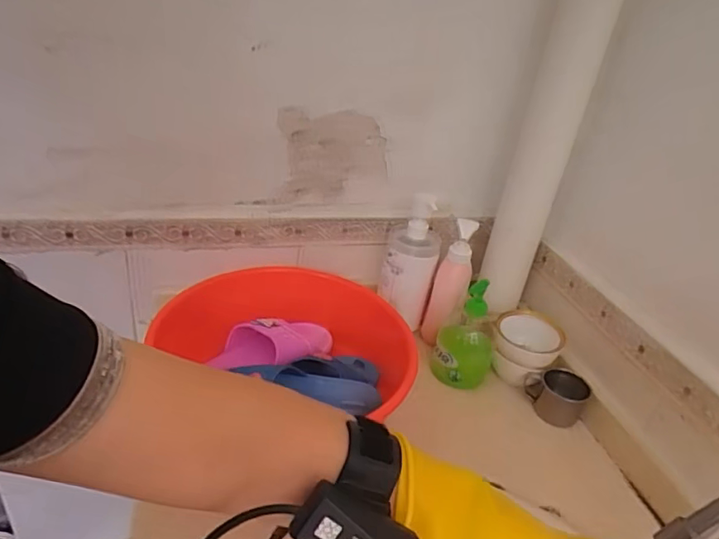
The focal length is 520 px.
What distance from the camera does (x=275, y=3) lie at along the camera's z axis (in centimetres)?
62.7

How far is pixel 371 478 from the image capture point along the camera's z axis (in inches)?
12.33

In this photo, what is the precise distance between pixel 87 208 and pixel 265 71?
0.305m

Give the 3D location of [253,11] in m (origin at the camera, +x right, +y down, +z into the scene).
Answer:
(-0.128, -0.313, 0.634)

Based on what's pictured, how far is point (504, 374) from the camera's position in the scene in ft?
2.531

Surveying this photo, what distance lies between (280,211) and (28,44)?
1.222 feet

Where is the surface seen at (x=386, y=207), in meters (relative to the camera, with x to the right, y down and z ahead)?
(0.043, -0.099, 0.827)

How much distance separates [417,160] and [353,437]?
0.562 metres

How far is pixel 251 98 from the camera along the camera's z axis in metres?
0.705

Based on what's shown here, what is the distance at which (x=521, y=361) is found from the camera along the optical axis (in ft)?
2.470

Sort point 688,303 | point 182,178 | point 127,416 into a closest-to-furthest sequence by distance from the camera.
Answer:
point 127,416 → point 688,303 → point 182,178

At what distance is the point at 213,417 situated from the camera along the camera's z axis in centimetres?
28.5

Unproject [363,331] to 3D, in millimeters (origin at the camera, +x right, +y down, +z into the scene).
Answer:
(6, 90, 771)

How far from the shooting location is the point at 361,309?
764mm

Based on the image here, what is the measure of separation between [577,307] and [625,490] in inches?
9.74

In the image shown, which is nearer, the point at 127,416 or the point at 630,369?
the point at 127,416

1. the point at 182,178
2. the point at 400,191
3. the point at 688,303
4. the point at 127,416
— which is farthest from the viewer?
the point at 400,191

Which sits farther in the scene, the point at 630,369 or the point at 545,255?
the point at 545,255

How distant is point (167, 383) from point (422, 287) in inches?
22.46

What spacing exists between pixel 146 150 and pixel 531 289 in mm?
626

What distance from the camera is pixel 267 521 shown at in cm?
53.8

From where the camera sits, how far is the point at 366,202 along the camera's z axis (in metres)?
0.825

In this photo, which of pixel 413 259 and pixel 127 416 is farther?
pixel 413 259
